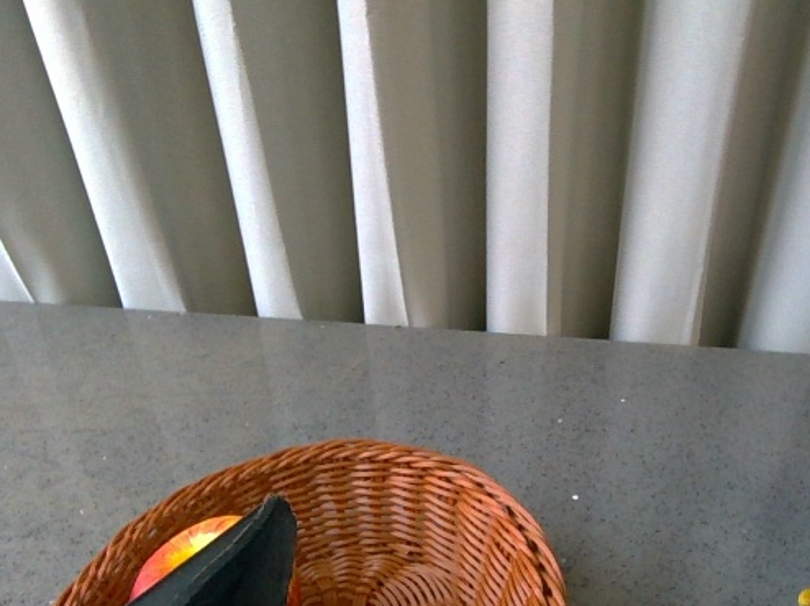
Seen from the gripper's frame, the fingertips reach the brown wicker basket seen at <420, 560> by moving 53 millimeters to the left, 220 millimeters down and 210 millimeters forward.
